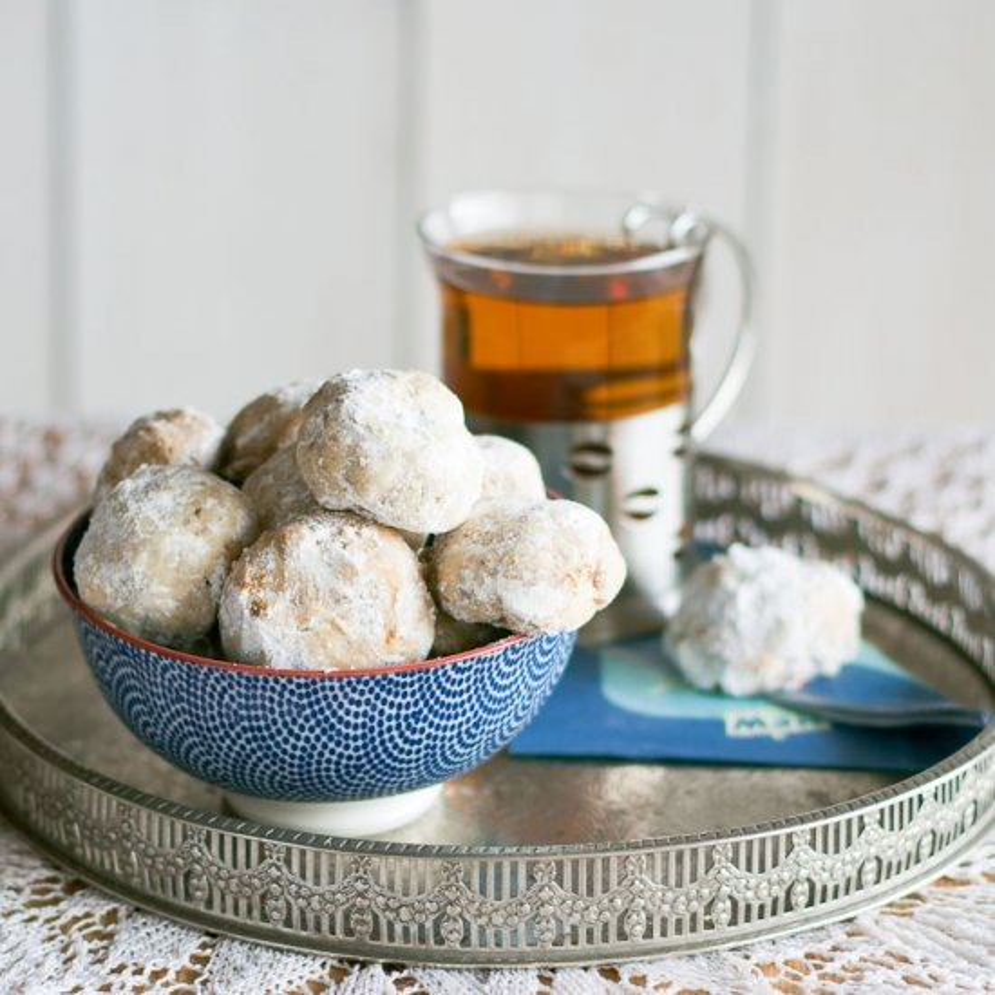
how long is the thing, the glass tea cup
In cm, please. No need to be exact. Around 12 centimeters, longest side.
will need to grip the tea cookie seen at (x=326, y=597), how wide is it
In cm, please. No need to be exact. 4 centimeters
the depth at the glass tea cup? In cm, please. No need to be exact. It's about 69 centimeters away.
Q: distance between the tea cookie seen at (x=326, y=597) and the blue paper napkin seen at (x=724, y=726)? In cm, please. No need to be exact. I get 14 centimeters.
